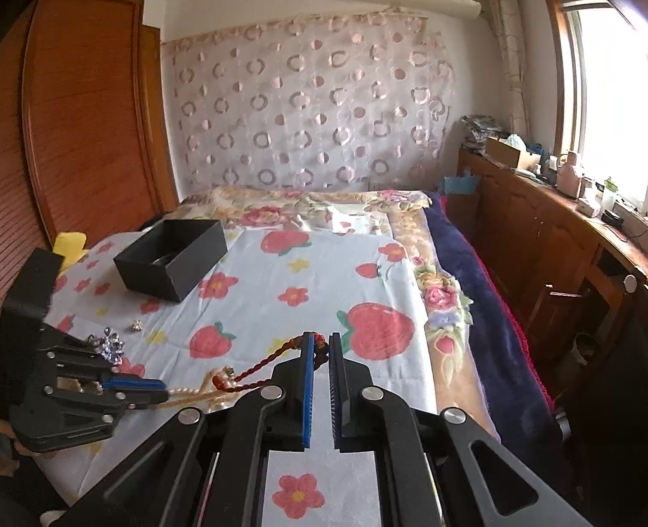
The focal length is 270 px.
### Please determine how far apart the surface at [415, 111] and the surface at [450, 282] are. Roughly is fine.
1.58 m

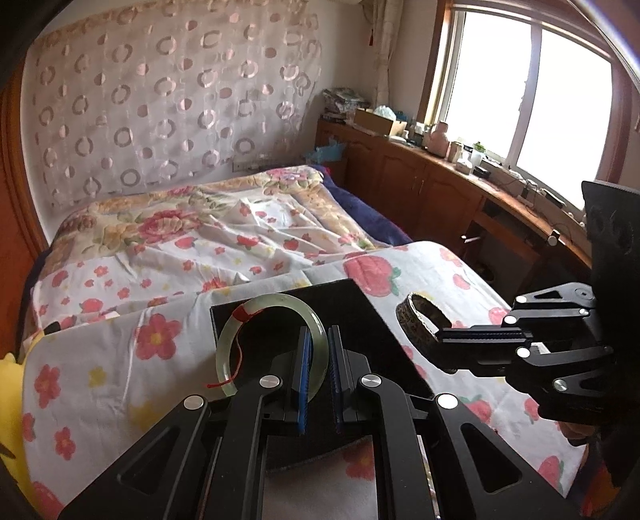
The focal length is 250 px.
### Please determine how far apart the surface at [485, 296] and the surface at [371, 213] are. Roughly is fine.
0.78 m

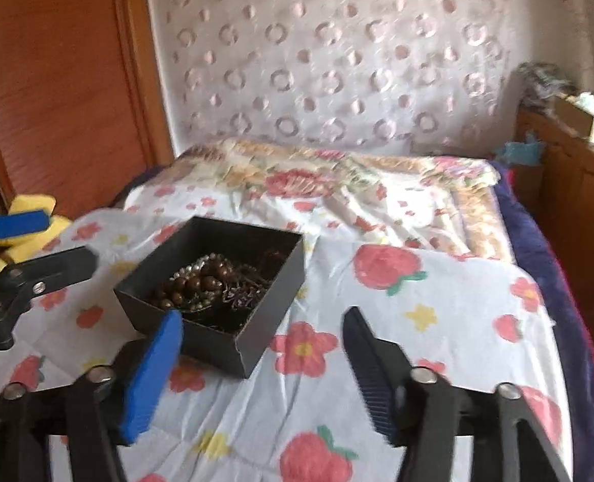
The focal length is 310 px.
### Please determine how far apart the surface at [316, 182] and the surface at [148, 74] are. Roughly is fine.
1.56 m

